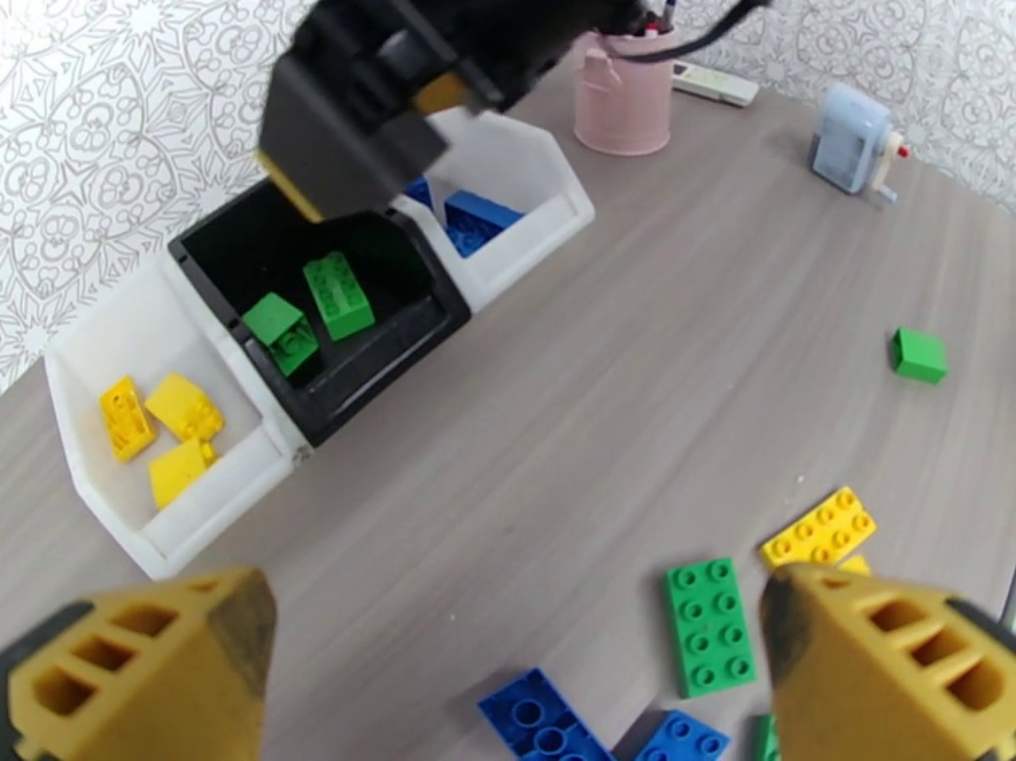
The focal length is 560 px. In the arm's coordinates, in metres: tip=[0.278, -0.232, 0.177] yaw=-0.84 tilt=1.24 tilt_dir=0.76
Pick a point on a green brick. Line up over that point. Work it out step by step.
Green brick: pixel (709, 622)
Spot straight below the gripper: (539, 694)
Offset right in the picture: about 0.077 m
Offset up in the picture: about 0.025 m
Picture right, in the arm's axes = (cos(yaw), sin(yaw)) = (cos(-0.84), sin(-0.84)) = (0.667, -0.745)
Picture up, in the arm's axes = (-sin(yaw), cos(yaw)) = (0.745, 0.667)
Move = offset right * picture right + offset up * picture up = 0.077 * (0.667, -0.745) + 0.025 * (0.745, 0.667) = (0.070, -0.041) m
New position = tip + move = (0.278, -0.232) + (0.070, -0.041) = (0.348, -0.273) m
Length of the move = sqrt(0.070^2 + (-0.041)^2) = 0.081 m
Already lined up (within 0.02 m)? 0.081 >= 0.02, so no
